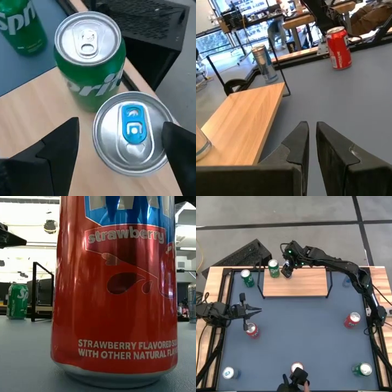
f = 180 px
In the gripper frame, how far must I translate up or down so I'm aligned with the silver can at (133,133)? (Unit: metres) Use signs: + is up.
-0.007
In the gripper frame, how far must I translate up or down so I'm aligned with the green can at (91,54)? (Unit: metres) Use signs: + is up.
0.040
Camera view: the green can at (91,54) left or right of the gripper?
left
How far laterally do the gripper fingers have to travel to be aligned with the silver can at (133,133)? (Unit: metres) Count right as positive.
0.004
please estimate depth for the green can at (91,54)
(Unit: metres)
0.137
Can you tell how far the silver can at (133,133) is from the camera? (Unit: metres)
0.118
